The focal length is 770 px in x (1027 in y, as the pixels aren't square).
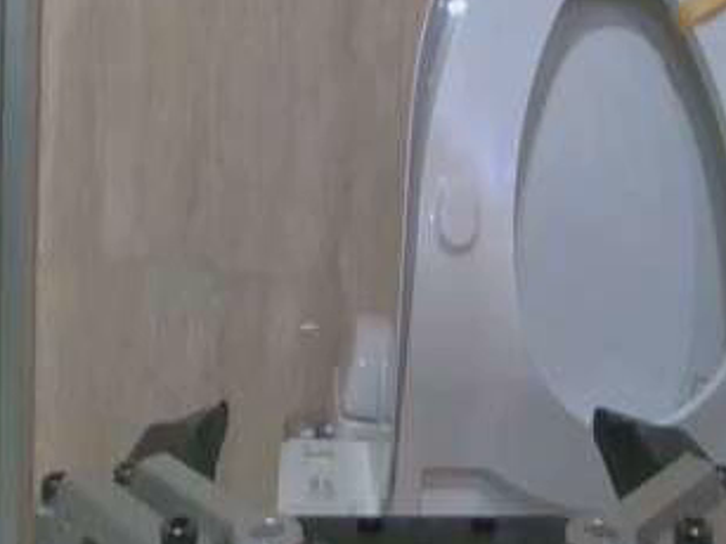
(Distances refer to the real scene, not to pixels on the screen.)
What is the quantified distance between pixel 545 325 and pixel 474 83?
0.17 meters

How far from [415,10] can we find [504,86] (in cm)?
32.5

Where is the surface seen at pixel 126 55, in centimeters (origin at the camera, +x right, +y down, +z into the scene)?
(-27.7, -19.0, 88.3)

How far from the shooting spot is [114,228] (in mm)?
904

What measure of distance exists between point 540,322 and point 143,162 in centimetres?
49.7

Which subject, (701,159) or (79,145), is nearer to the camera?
(701,159)

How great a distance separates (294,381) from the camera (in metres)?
0.94

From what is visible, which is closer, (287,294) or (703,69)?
(703,69)

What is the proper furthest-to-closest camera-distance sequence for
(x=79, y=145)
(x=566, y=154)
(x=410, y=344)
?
(x=79, y=145)
(x=566, y=154)
(x=410, y=344)

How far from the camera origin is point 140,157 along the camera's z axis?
89.7 cm

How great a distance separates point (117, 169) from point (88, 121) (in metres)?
0.05

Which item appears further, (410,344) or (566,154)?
(566,154)

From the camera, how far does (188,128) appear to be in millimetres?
896

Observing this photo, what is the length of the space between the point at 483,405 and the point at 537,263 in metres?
0.11

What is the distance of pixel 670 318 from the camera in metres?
0.66

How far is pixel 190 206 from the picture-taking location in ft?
2.98

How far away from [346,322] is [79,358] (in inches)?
12.53

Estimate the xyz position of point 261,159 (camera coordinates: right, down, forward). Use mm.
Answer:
(-122, -101, 906)

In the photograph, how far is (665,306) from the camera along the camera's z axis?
0.66 meters

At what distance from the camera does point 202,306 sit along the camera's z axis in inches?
36.25

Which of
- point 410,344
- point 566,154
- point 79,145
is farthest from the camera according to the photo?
point 79,145

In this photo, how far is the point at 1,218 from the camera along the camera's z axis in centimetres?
86.9

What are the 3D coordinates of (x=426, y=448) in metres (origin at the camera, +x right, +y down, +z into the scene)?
(0.050, 0.103, 0.605)
